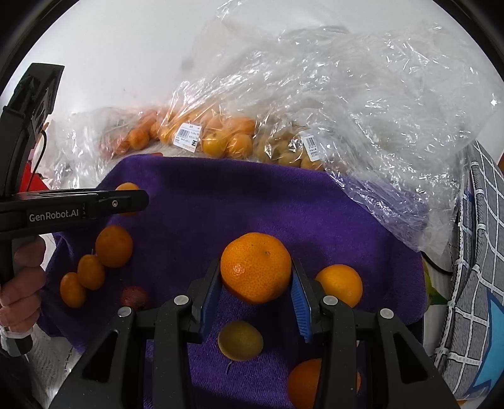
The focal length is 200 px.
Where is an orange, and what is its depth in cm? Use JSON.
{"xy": [256, 260], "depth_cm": 9.9}
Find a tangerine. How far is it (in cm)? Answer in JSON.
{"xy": [114, 243], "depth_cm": 13.4}
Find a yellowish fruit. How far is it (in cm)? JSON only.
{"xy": [240, 341], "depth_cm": 9.3}
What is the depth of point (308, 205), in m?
0.168
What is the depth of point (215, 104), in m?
0.246
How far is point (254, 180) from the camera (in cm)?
17.7
